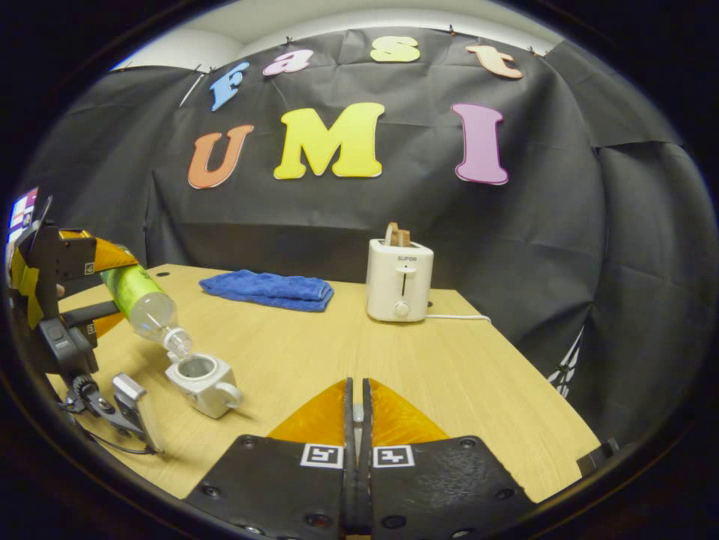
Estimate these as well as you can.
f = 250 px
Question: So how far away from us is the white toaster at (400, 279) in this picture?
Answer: 18 inches

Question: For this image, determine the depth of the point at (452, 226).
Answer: 25 inches

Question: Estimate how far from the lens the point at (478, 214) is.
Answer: 23 inches

